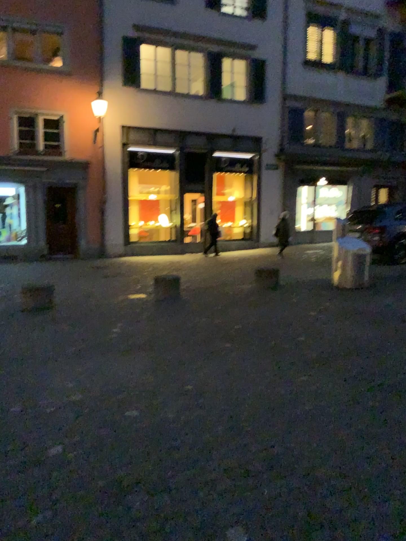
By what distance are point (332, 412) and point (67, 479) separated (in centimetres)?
175

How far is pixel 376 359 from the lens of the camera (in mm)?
4160

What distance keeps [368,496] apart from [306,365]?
2002mm

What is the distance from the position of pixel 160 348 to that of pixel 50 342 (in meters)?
1.27

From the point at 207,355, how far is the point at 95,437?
186cm

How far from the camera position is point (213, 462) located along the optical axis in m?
2.42

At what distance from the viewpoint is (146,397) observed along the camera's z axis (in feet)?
11.1

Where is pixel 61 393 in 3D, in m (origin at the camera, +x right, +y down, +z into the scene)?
(-1.11, 1.01, 3.53)

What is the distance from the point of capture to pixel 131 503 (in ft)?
6.83

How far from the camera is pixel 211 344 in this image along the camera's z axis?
4852 mm

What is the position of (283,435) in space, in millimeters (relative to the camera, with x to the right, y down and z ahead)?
(495, 1041, 2729)

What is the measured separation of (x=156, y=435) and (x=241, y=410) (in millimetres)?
657

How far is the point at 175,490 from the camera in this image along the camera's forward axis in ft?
7.14

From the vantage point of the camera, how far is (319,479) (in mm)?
2248

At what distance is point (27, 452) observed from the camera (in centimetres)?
260

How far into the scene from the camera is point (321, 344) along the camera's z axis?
476cm

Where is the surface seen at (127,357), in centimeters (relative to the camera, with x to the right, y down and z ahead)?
(-75, 92, 446)
